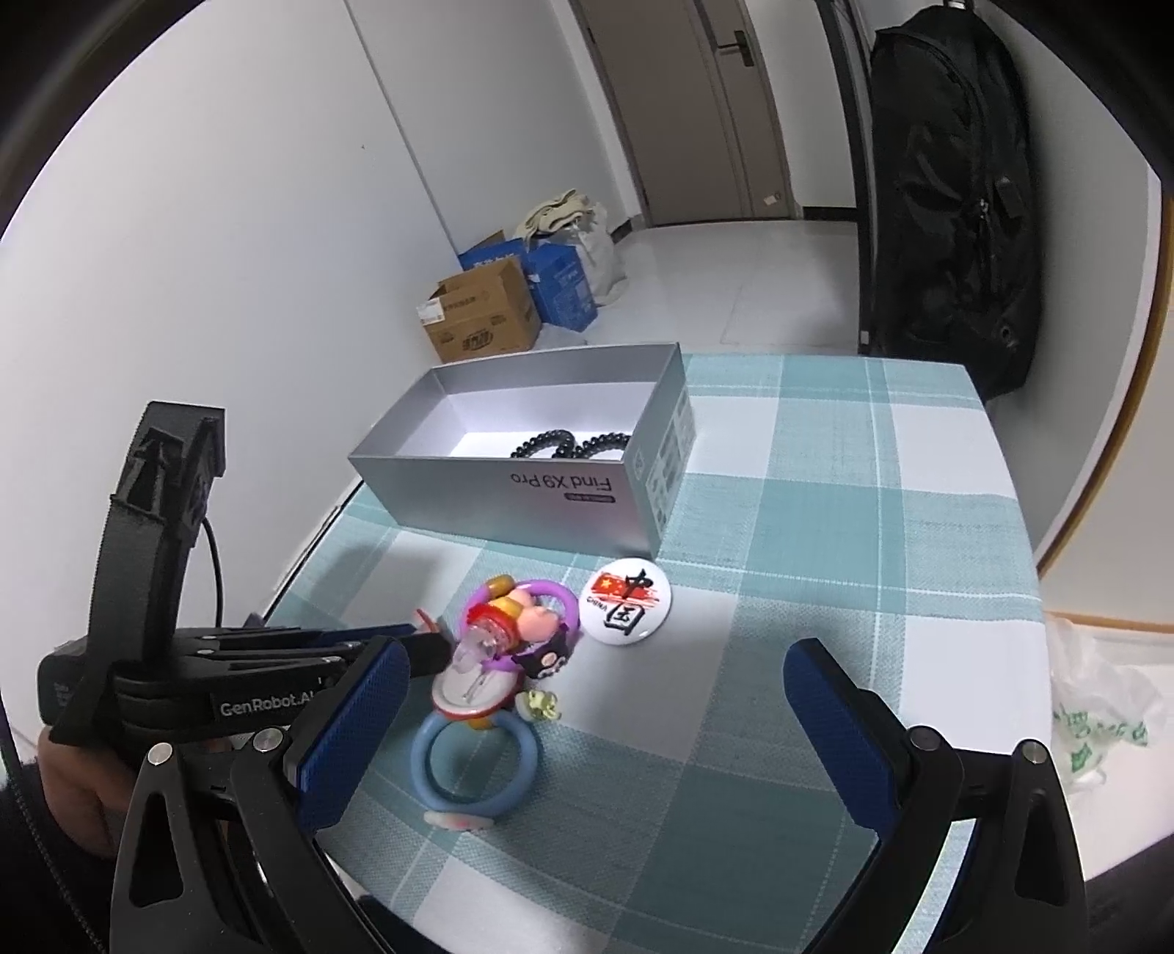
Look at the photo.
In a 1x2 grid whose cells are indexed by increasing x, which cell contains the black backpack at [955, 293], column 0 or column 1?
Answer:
Column 1.
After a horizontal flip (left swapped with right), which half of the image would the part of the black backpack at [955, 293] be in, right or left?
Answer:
Left.
